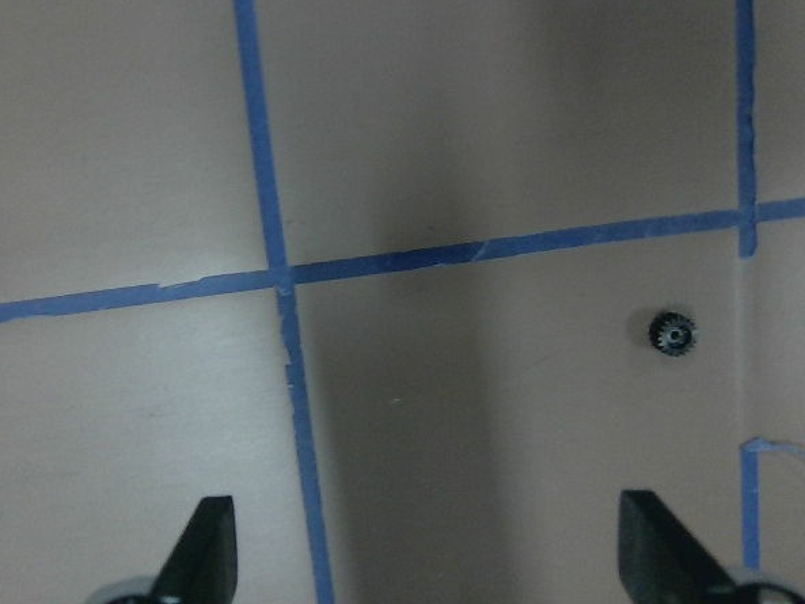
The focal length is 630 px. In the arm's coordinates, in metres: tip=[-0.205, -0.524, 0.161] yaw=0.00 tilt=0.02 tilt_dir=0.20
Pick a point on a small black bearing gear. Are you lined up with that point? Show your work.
Small black bearing gear: pixel (674, 331)
Going straight down, the gripper lands at: (392, 354)
Gap right in the image ~ 0.148 m
Gap up in the image ~ 0.008 m
Image right, in the arm's axes = (cos(yaw), sin(yaw)) = (cos(0.00), sin(0.00)) = (1.000, 0.000)
Image up, in the arm's axes = (-sin(yaw), cos(yaw)) = (0.000, 1.000)
Move = gap right * image right + gap up * image up = 0.148 * (1.000, 0.000) + 0.008 * (0.000, 1.000) = (0.148, 0.008) m
Goal = tip + move = (-0.205, -0.524) + (0.148, 0.008) = (-0.057, -0.516) m
Distance to move = sqrt(0.148**2 + 0.008**2) = 0.148 m
Lined up (within 0.02 m)? 0.148 >= 0.02, so no
